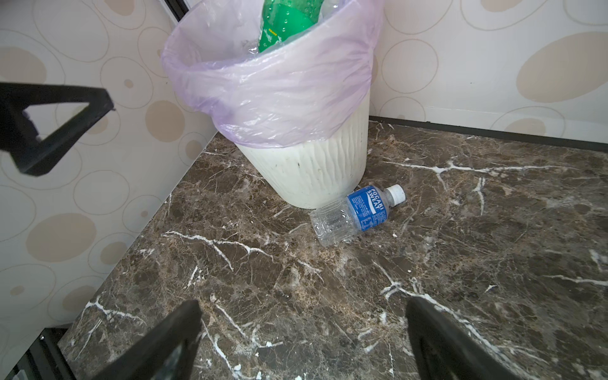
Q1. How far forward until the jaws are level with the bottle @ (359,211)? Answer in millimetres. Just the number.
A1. 226

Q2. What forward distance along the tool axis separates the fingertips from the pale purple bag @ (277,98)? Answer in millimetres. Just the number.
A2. 151

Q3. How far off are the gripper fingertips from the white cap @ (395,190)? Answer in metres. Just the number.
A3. 0.307

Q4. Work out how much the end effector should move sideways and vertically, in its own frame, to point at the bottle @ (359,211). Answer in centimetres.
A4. right by 9.3 / down by 9.7

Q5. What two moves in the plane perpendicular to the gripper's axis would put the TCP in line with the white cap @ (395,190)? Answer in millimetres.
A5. right by 157 / down by 76

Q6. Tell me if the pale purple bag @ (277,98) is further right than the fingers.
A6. No.

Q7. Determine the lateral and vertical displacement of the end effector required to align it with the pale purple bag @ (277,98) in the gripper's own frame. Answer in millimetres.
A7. left by 22 / up by 68

